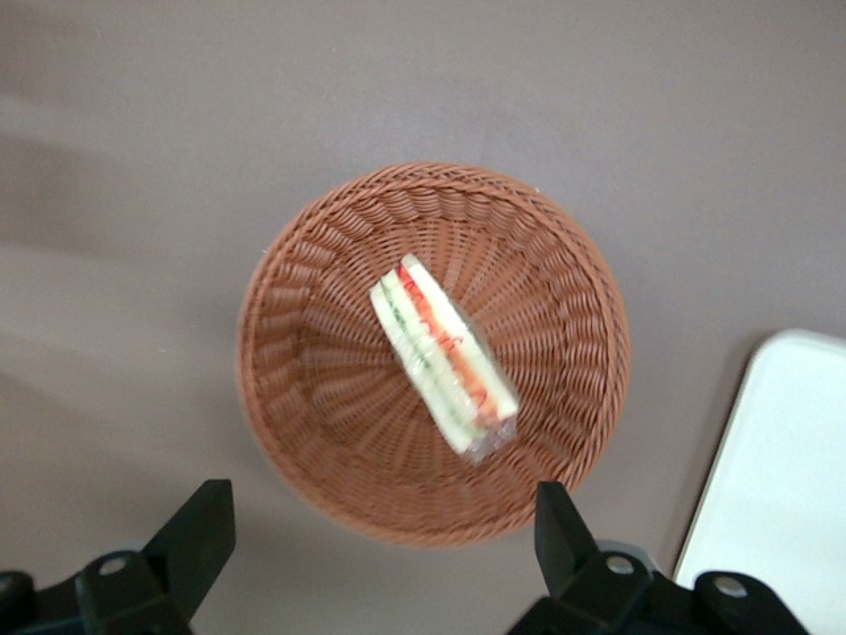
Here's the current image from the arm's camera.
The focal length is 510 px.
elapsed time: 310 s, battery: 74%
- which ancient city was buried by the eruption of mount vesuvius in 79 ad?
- pompeii was buried by that eruption.
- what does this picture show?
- it shows a wrapped sandwich in a round woven basket on a grey surface, with a black gripper at the bottom of the view.
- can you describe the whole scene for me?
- a round, reddish-brown woven basket sits on a plain grey surface with a wrapped sandwich inside it. two black gripper fingers reach in from the bottom corners of the view. part of a white, rounded-corner object is visible at the right edge.
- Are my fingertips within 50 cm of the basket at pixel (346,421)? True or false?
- true
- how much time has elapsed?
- 310 s
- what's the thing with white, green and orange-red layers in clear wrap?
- it's a sandwich.
